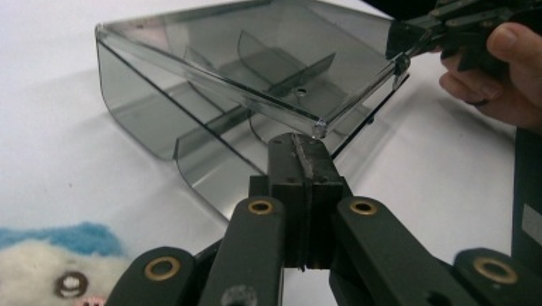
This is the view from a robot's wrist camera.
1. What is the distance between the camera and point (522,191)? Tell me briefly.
26.5cm or so.
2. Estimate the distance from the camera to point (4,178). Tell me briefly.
Estimated at 13.0cm.
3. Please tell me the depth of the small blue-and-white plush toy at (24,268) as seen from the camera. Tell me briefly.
Its depth is about 8.3cm.
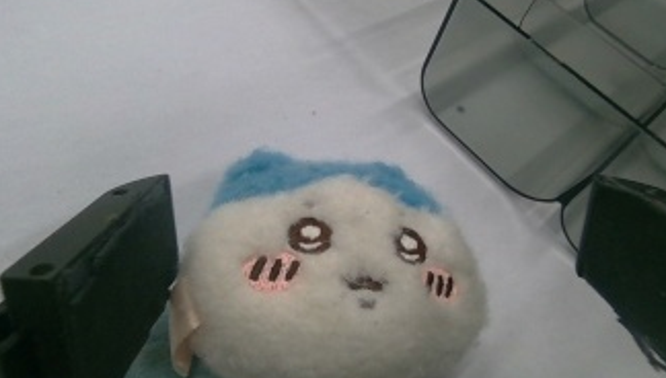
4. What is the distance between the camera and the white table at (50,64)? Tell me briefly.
13.3cm or so.
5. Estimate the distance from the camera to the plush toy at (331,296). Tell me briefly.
Estimated at 8.0cm.
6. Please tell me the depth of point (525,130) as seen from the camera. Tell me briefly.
Its depth is about 16.1cm.
